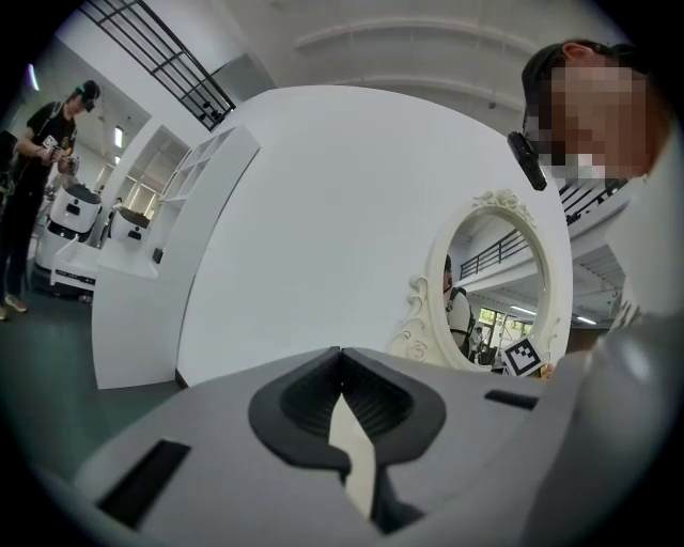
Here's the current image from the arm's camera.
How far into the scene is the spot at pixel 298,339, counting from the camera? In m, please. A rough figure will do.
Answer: 0.58 m
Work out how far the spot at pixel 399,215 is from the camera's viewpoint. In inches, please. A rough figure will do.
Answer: 23 in
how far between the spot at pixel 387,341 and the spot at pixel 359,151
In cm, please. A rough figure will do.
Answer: 90 cm
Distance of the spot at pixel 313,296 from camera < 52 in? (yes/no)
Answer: yes
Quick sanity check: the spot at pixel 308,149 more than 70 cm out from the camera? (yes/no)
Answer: yes
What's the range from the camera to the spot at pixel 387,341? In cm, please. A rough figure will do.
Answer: 50 cm
